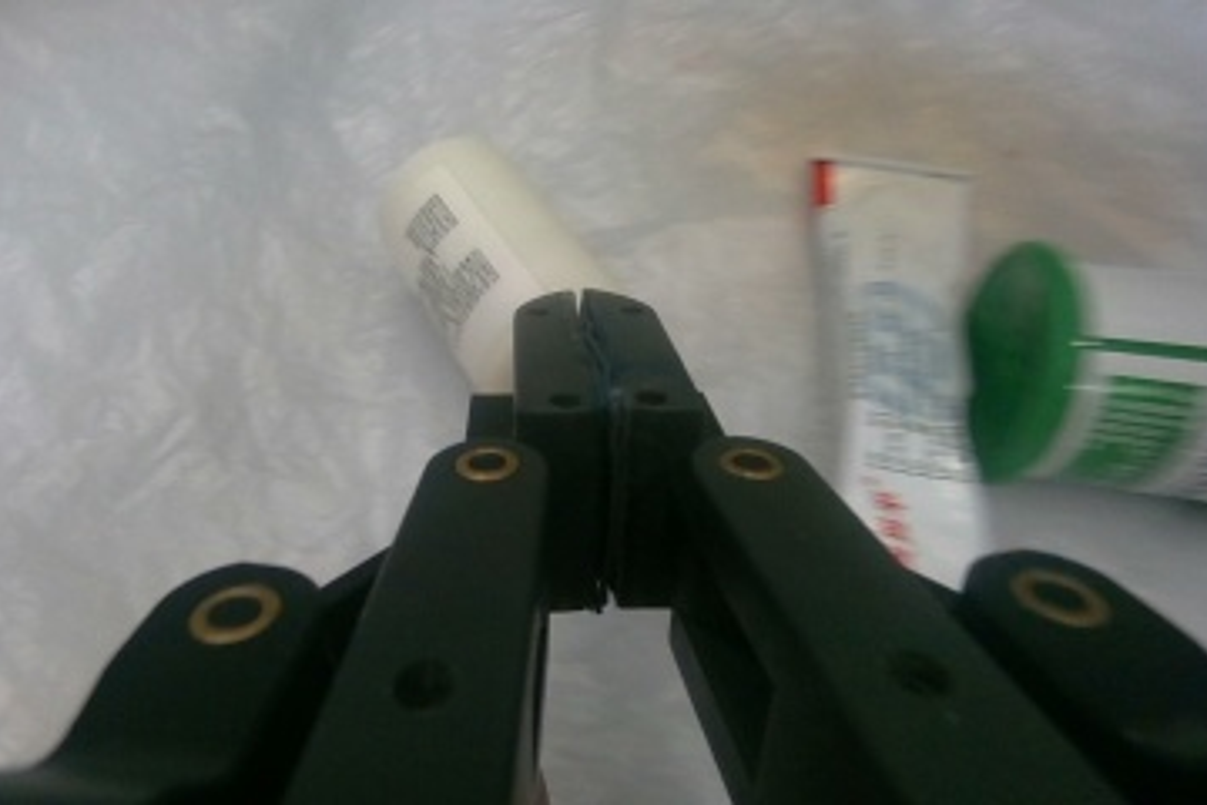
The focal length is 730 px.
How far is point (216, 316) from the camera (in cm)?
14.5
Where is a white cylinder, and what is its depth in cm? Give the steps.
Pixel: (484, 246)
Edge pixels: (427, 303), (545, 203)
Apparent size = sqrt((545 - 427)**2 + (303 - 203)**2) = 155 px
Physical size ~ 2.7 cm
Distance = focal length * physical size / apparent size = 730 * 2.7 / 155 = 12.7 cm
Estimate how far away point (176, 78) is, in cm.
18.6
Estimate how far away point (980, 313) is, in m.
0.12
